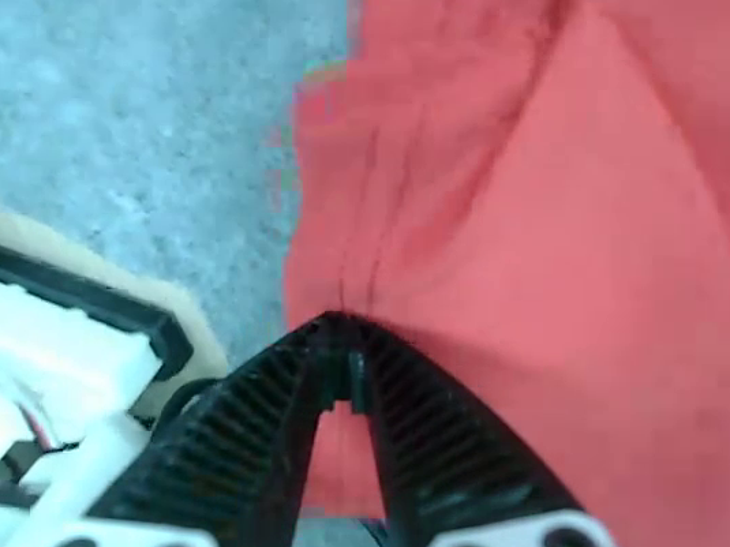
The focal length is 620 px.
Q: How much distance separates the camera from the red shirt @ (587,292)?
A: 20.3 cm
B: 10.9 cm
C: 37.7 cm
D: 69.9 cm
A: B
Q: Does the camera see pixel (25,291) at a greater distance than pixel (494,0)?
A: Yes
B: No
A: A
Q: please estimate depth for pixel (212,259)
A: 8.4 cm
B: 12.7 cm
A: B
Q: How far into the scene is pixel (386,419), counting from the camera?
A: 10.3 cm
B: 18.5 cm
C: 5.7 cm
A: A
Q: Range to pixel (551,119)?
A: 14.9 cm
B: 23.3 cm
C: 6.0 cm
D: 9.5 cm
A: D
